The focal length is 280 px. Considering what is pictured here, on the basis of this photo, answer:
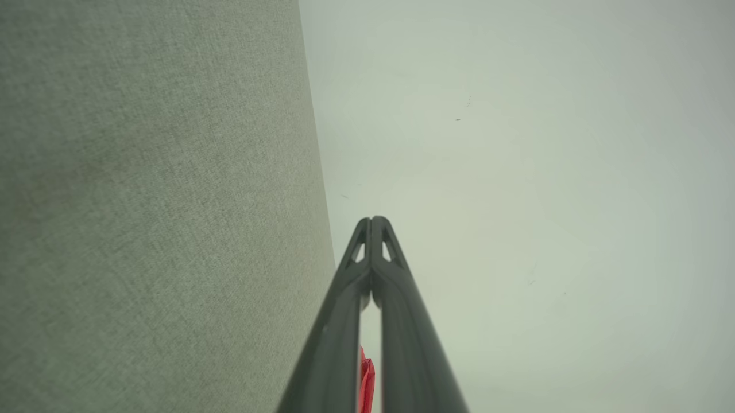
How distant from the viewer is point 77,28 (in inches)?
4.26

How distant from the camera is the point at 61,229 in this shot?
110mm

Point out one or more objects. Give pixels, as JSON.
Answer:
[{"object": "garment", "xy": [366, 382]}]
